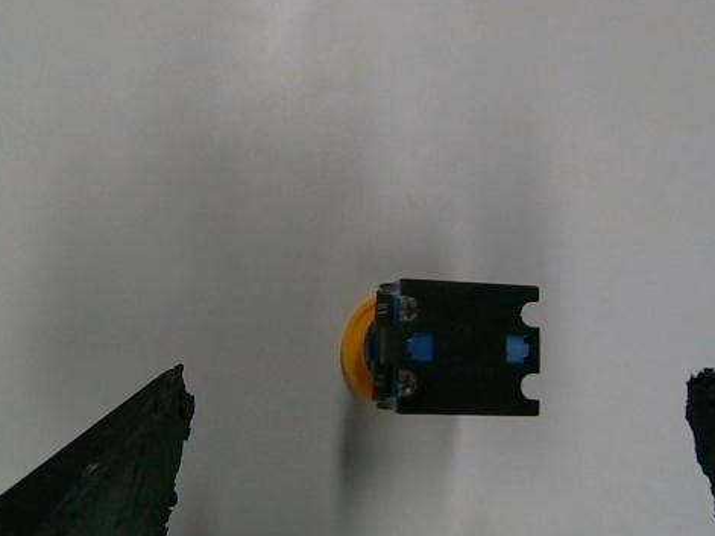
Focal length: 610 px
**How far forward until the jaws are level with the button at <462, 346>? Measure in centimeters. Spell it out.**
three centimetres

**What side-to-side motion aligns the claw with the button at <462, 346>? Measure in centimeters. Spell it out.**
right one centimetre

